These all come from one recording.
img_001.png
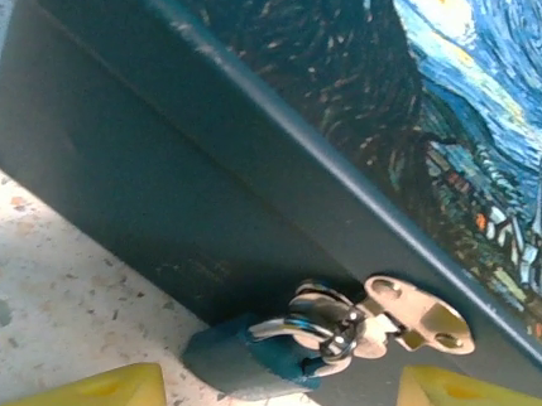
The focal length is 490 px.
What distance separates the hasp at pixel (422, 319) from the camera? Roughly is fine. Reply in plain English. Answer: Roughly 3 inches.
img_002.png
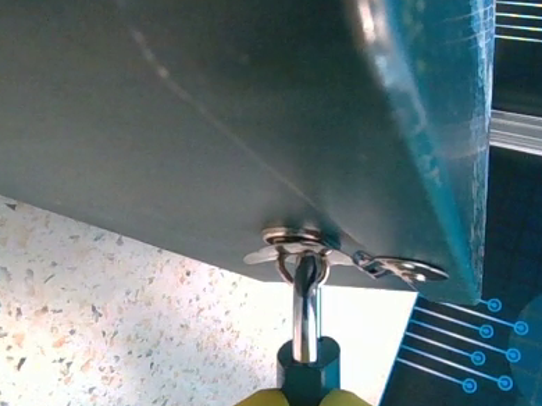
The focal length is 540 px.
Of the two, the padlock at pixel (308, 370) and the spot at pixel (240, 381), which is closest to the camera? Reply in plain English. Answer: It's the padlock at pixel (308, 370).
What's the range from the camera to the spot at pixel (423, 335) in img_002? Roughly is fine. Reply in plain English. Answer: Looks like 28 inches.
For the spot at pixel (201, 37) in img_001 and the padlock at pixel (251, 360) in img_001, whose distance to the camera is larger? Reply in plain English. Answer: It's the padlock at pixel (251, 360) in img_001.
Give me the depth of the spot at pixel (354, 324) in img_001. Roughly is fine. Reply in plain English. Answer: Close to 3 inches.
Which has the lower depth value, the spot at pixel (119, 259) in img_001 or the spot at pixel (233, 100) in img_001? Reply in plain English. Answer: The spot at pixel (233, 100) in img_001, I think.
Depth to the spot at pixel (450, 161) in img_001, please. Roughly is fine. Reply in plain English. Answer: 3 inches, roughly.
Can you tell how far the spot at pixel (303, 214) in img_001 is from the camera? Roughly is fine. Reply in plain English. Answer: Depth: 3 inches.
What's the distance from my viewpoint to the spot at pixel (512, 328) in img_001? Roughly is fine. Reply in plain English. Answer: Estimated at 3 inches.
